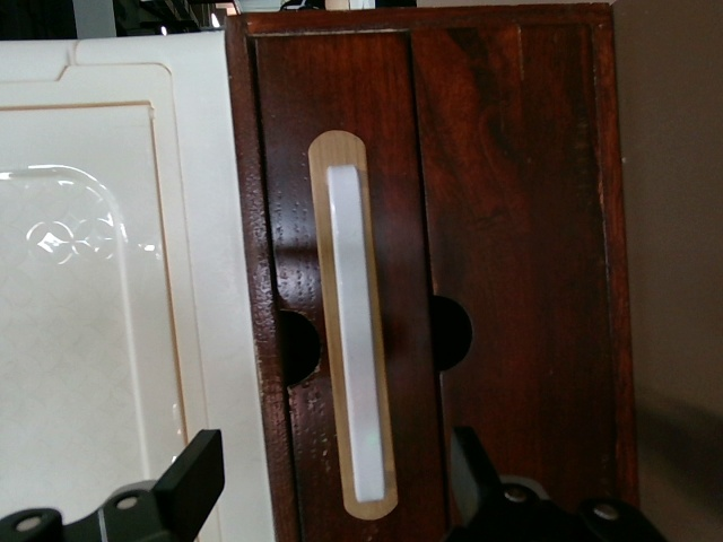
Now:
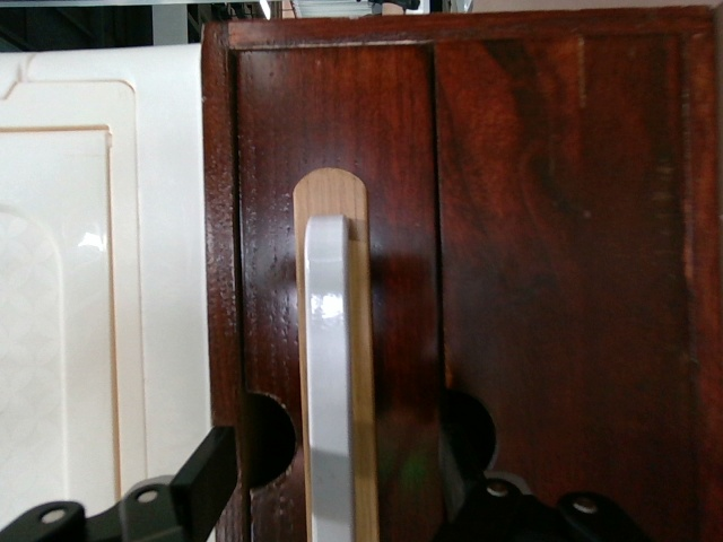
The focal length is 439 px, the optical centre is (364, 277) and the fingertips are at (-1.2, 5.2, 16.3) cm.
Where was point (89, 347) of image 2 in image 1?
[147, 285]
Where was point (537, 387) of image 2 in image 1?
[499, 290]
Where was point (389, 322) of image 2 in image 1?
[387, 249]
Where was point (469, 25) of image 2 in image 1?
[436, 17]
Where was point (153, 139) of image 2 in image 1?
[189, 111]
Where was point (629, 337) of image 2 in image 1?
[562, 249]
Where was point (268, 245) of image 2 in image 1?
[290, 194]
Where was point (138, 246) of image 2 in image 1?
[183, 199]
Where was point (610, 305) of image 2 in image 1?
[548, 227]
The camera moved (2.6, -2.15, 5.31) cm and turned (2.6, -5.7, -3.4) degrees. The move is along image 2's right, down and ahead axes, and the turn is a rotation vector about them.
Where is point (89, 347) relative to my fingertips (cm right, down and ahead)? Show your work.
Same point in image 1: (147, 285)
Lens distortion: small
Corrected for the turn = (147, 285) rotated by (-2.6, 5.7, 3.4) degrees = (198, 293)
Disparity in x = 198 - 89 = 109 px
Pixels from centre = 198 - 364 = -166 px
Depth = (focal length · move right - pixels from centre · move ahead) / disparity = (439 · 2.6 - (-166) · 5.31) / 109 = (1141.4 - (-881.46)) / 109 = 2022.86 / 109 = 18.6 cm
Right of the camera = (x - centre x) · depth / focal length = (89 - 364) · 18.6 / 439 = -11.7 cm
Down from the camera = (y - centre y) · depth / focal length = (347 - 277) · 18.6 / 439 = 3.0 cm
Offset = (right, down, depth) - fingertips = (-11.7, 3.0, 18.6) - (-1.2, 5.2, 16.3) = (-10.5, -2.2, 2.3) cm
Between the fingers? no
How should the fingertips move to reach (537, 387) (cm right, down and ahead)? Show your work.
Same point in image 1: (499, 290)
Lens distortion: small
Corrected for the turn = (499, 290) rotated by (-2.6, 5.7, 3.4) degrees = (547, 320)
Disparity in y = 320 - 387 = -67 px
Pixels from centre = 320 - 277 = 43 px
Depth = (focal length · move down - pixels from centre · move ahead) / disparity = (439 · (-2.15) - 43 · 5.31) / (-67) = (-943.85 - 228.33) / (-67) = -1172.18 / (-67) = 17.5 cm
Right of the camera = (x - centre x) · depth / focal length = (537 - 364) · 17.5 / 439 = 6.9 cm
Down from the camera = (y - centre y) · depth / focal length = (387 - 277) · 17.5 / 439 = 4.4 cm
Offset = (right, down, depth) - fingertips = (6.9, 4.4, 17.5) - (-1.2, 5.2, 16.3) = (8.1, -0.8, 1.2) cm
Between the fingers? no
